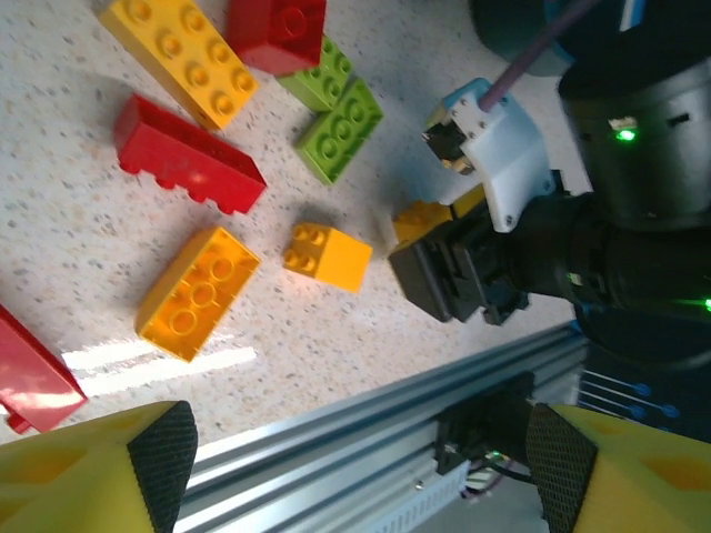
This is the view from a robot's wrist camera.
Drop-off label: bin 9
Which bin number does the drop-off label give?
Bin 9
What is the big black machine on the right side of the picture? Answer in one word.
Robot
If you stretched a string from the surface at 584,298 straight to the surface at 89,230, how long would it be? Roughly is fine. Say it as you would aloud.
two hundred thirty-seven millimetres
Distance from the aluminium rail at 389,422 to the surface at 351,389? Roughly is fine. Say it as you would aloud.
sixty-nine millimetres
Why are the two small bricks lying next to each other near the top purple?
They aren't purple; those two small bricks are green.
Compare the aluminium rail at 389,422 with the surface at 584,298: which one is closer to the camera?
the surface at 584,298
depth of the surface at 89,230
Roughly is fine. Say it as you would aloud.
one hundred ninety-three millimetres
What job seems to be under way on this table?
Robot grippers seem to be picking up or sorting toy building bricks.
